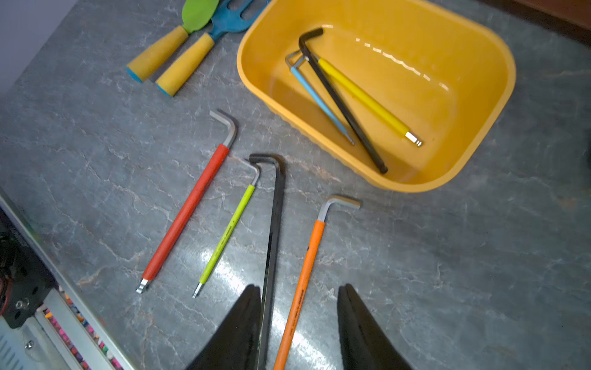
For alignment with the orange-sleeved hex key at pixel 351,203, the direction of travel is right.
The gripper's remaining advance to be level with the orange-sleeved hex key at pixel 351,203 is 5 inches.
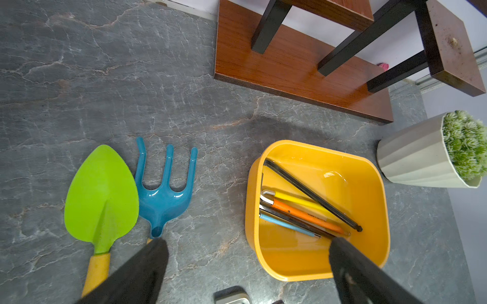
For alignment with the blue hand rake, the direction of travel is left.
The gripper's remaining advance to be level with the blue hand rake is 4 inches.
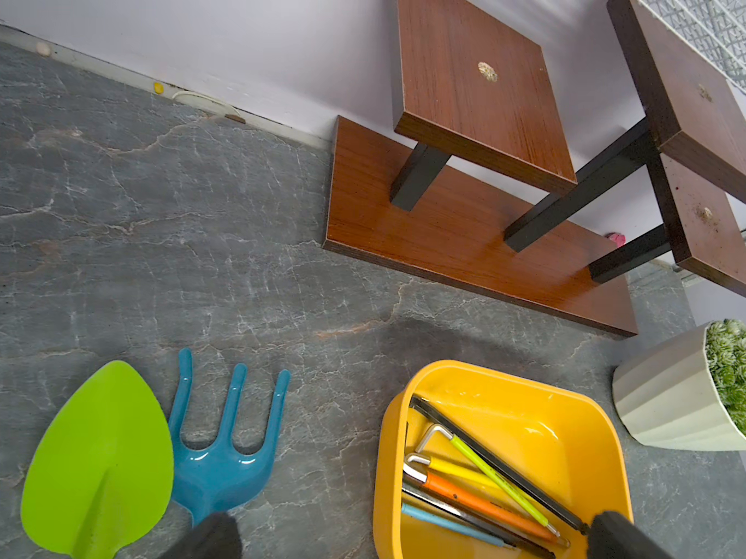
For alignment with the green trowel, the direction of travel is left.
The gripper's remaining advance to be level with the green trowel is 4 inches.
